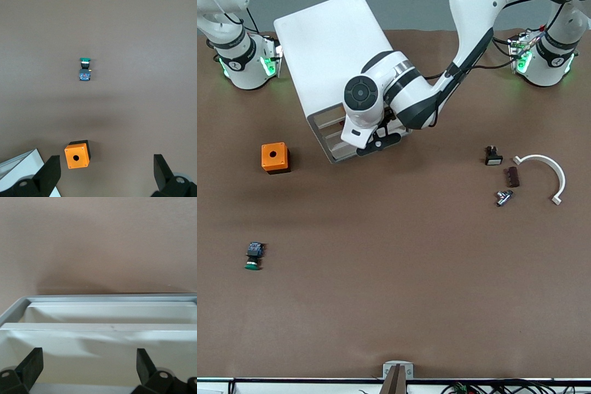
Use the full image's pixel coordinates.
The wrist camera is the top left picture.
Along the gripper's pointing direction, the orange box at <77, 154> lies ahead of the fingertips by 382mm.
Seen from the gripper's frame, the fingertips reach the green-capped button at <84, 69> by moving 99mm to the left, 116mm up and 403mm forward.
Relative to my fingers, the orange box at <77, 154> is on my left.
